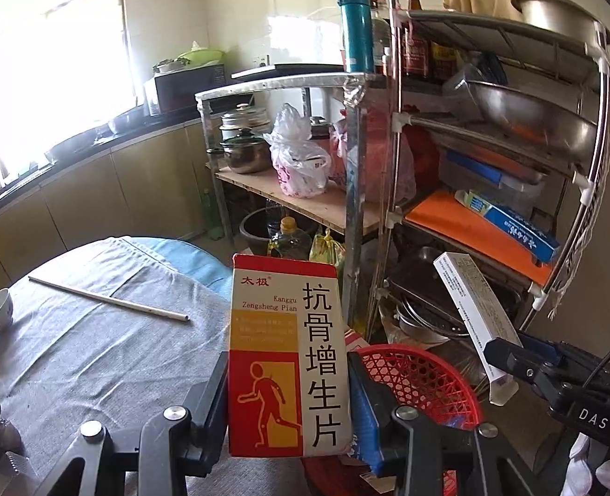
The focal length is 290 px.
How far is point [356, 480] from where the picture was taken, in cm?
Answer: 26.4
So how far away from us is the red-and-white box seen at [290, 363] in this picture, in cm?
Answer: 9.6
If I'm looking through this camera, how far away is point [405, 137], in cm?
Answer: 62.5
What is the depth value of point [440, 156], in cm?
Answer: 63.9
